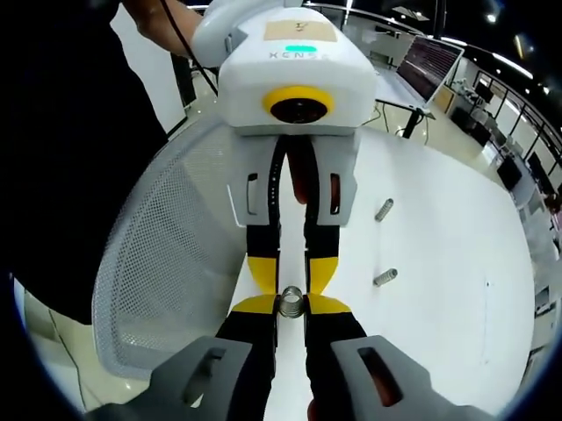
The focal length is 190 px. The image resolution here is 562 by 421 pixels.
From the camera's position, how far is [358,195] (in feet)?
1.18

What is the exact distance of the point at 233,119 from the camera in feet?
0.25

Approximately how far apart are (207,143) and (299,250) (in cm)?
22.9

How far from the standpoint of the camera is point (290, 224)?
1.049 ft

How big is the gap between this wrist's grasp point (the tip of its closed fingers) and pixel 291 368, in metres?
0.17

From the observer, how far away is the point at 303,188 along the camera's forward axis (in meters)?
0.14

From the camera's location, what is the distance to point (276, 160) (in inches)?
4.60

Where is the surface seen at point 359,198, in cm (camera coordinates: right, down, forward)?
(14.4, -3.2, 35.5)

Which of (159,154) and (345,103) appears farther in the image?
(159,154)

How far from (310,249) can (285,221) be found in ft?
0.67

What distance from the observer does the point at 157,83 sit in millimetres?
1230

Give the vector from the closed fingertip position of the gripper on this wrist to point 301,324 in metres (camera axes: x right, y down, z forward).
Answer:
(0.015, 0.094, 0.106)

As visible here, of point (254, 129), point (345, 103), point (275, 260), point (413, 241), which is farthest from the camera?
point (413, 241)

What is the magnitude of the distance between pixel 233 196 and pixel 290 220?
213mm

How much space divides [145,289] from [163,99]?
223.6 centimetres

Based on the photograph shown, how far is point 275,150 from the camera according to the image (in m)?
0.11

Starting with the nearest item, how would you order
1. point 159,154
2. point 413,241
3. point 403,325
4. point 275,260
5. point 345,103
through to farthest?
point 345,103
point 275,260
point 159,154
point 403,325
point 413,241

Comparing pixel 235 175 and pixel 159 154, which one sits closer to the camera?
pixel 235 175

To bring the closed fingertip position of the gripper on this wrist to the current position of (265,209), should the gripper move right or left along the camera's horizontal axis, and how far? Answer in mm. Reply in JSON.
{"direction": "left", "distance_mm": 18}

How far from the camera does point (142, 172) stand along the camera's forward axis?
0.18m

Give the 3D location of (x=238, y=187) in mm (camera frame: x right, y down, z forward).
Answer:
(-32, -17, 115)

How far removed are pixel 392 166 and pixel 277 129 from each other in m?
0.43

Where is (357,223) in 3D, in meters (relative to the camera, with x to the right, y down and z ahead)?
(0.128, 0.016, 0.324)

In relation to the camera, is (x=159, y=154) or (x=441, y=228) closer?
(x=159, y=154)

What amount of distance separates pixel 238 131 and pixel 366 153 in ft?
1.40

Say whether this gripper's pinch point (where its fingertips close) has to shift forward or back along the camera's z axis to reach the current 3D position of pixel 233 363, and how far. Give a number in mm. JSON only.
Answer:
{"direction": "back", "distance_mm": 81}

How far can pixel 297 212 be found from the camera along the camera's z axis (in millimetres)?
334
